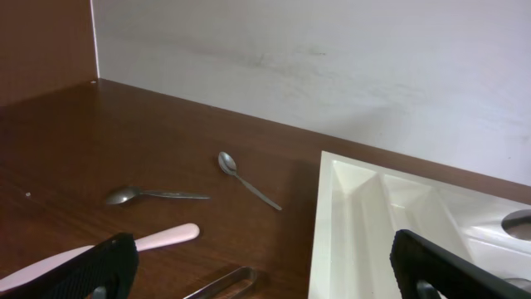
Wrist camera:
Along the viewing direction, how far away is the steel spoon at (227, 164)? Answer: 0.438 m
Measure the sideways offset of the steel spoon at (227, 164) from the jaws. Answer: Left 0.063 m
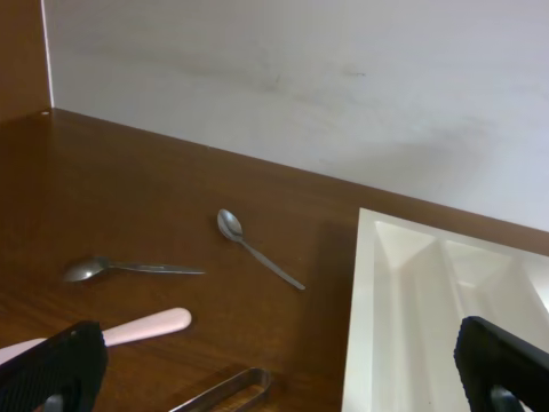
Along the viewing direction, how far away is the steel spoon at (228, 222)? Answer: 0.443 m
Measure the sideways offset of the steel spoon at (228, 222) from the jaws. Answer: Left 0.066 m
